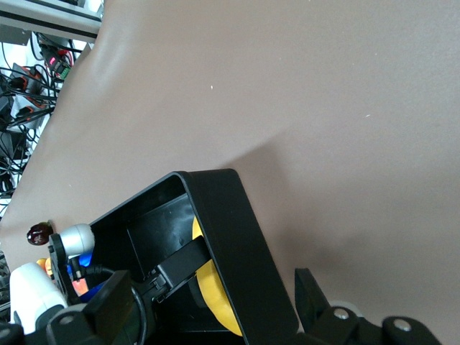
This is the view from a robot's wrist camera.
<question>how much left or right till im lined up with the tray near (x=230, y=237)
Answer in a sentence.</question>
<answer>Centering the tool tip on the tray near (x=230, y=237) calls for a sideways translation of 0.4 inches right.</answer>
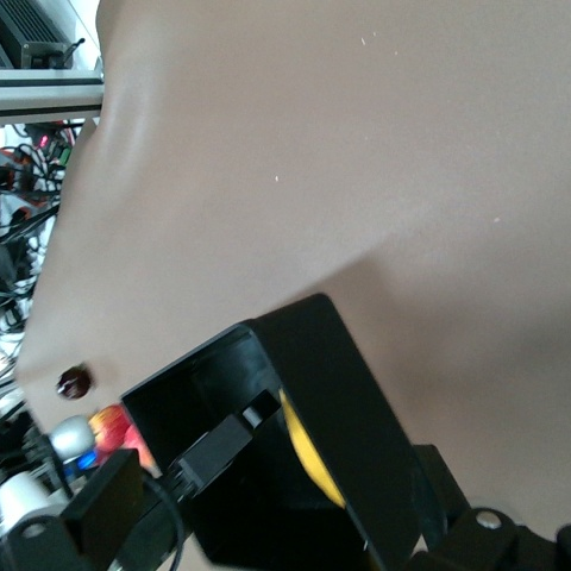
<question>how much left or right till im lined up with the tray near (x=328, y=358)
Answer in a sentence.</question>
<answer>Centering the tool tip on the tray near (x=328, y=358) calls for a sideways translation of 1.2 inches right.</answer>
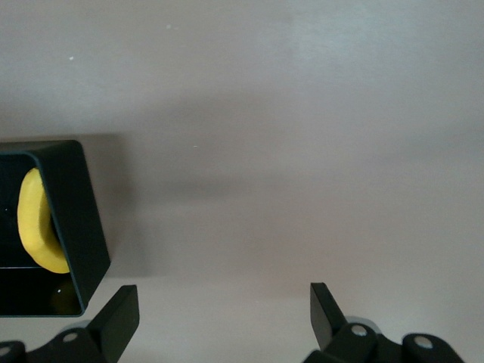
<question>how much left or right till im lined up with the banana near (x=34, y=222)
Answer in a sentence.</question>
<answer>Centering the tool tip on the banana near (x=34, y=222) calls for a sideways translation of 11.9 inches left.</answer>
